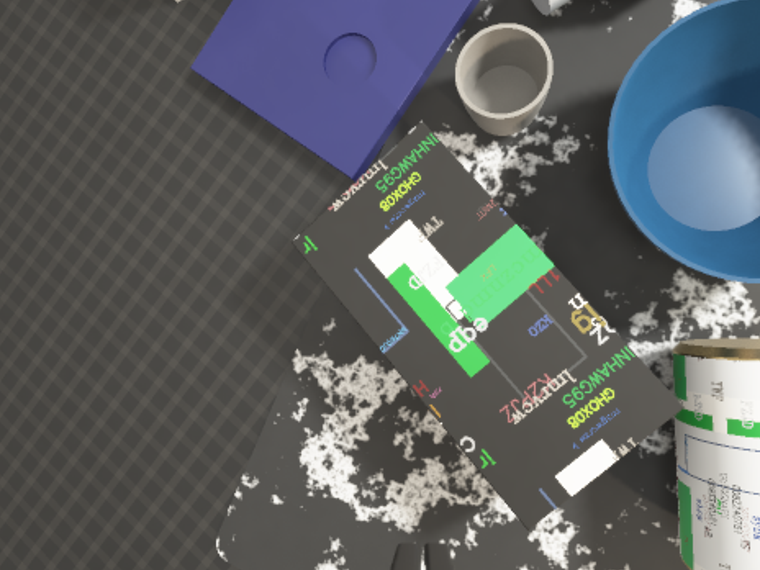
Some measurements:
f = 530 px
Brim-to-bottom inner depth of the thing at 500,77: 0.037 metres
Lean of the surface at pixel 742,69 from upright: 33 deg
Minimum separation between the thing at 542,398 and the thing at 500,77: 0.025 metres
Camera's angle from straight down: 14 deg
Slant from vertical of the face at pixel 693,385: 23 deg
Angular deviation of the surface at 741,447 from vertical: 56 deg
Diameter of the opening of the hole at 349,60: 0.034 metres
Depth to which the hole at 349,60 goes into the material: 0.003 metres
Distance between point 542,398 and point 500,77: 0.188 metres
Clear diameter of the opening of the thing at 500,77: 0.046 metres
